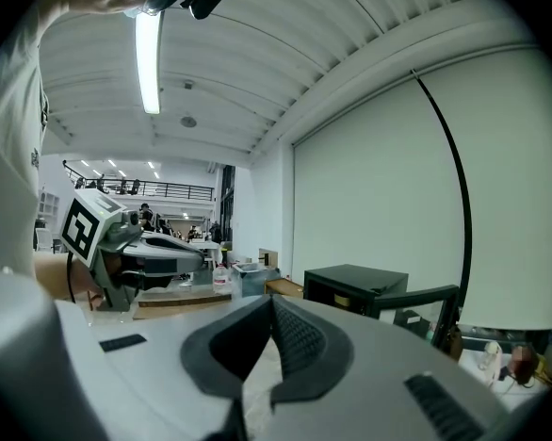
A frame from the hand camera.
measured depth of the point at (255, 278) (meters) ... 1.62
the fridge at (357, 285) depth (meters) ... 0.46
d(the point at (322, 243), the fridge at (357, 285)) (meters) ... 1.10
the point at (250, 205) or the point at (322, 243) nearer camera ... point at (322, 243)
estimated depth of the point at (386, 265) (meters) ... 0.96
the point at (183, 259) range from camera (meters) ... 0.16
